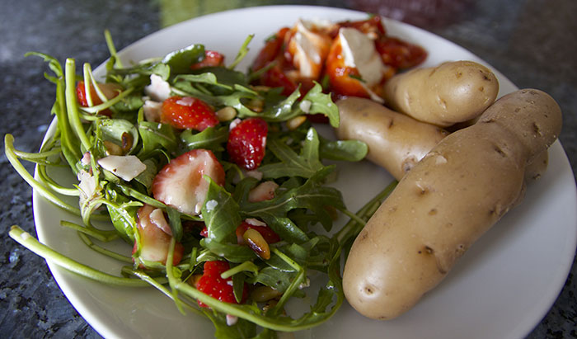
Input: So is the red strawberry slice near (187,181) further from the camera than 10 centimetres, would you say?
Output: yes
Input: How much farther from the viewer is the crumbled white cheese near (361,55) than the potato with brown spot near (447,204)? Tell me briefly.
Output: 11.4 centimetres, approximately.
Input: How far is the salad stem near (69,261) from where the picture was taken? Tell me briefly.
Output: 27.5 centimetres.
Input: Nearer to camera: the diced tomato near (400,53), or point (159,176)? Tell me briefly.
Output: Point (159,176) is nearer.
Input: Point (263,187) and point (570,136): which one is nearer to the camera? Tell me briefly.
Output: The nearer one is point (263,187).
